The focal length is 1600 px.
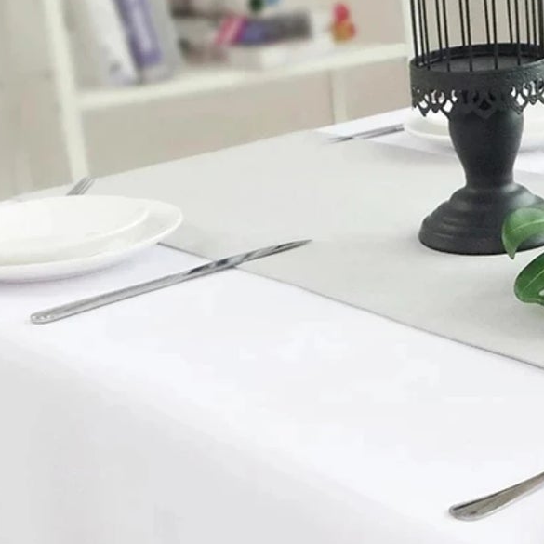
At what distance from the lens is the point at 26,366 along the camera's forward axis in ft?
3.78

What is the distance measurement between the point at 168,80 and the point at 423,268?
151cm

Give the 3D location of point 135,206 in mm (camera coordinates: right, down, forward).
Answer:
(-121, -57, 1444)

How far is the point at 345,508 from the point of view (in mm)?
870

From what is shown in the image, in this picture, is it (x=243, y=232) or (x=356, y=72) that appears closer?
(x=243, y=232)

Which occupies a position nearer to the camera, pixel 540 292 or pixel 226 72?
pixel 540 292

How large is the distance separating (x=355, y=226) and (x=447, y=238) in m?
0.13

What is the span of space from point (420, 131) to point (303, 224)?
0.29 meters

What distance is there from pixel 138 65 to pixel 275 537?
72.3 inches

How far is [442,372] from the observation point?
1.03m

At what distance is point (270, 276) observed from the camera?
4.19 ft

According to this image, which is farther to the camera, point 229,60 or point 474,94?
point 229,60

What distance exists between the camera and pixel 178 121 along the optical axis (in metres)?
2.95

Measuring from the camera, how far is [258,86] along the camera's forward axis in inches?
120

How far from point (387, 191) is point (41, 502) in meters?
0.51

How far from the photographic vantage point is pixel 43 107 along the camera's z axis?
2823mm

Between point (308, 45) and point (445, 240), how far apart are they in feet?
5.18

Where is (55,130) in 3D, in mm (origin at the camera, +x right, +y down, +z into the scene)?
(-377, -244, 2846)

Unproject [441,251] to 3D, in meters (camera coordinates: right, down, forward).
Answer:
(0.14, -0.02, 1.30)

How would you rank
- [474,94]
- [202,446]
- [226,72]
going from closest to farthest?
[202,446] → [474,94] → [226,72]

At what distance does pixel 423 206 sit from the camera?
4.73 feet

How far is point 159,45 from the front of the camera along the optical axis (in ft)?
8.86

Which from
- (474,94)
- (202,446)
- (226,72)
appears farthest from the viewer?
(226,72)
